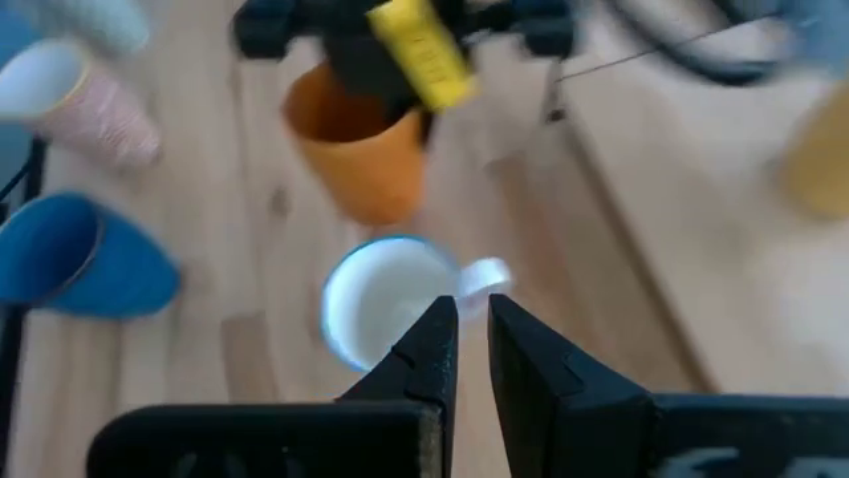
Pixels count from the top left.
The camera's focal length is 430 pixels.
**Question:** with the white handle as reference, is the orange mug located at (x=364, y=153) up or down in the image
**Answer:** Up.

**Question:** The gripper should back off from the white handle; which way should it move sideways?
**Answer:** Left.

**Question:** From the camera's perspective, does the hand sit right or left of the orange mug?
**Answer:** Right.

